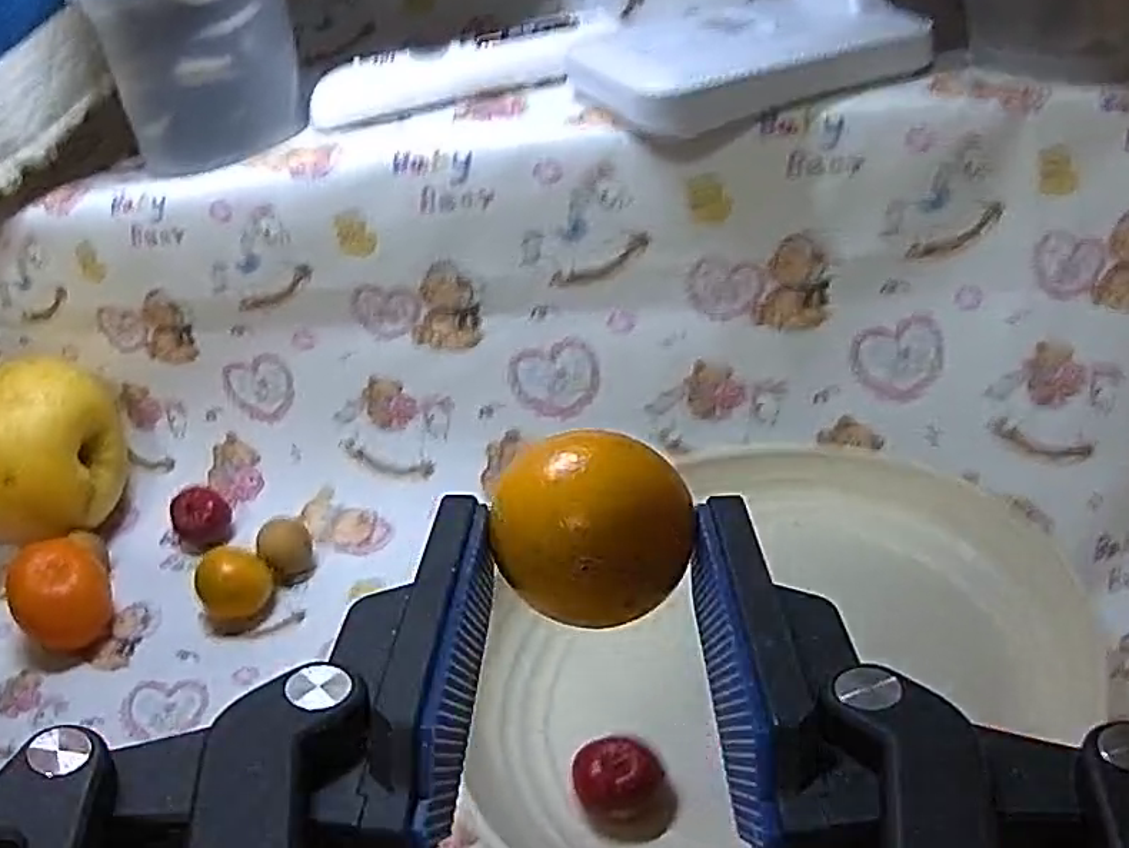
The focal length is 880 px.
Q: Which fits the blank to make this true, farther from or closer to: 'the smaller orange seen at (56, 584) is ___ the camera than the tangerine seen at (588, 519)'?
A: Farther from
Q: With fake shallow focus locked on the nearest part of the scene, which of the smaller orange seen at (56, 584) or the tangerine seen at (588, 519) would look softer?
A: The smaller orange
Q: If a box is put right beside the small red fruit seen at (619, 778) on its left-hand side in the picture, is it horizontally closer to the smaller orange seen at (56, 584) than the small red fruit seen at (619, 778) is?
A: Yes
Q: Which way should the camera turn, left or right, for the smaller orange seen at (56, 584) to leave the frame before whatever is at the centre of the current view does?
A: Right
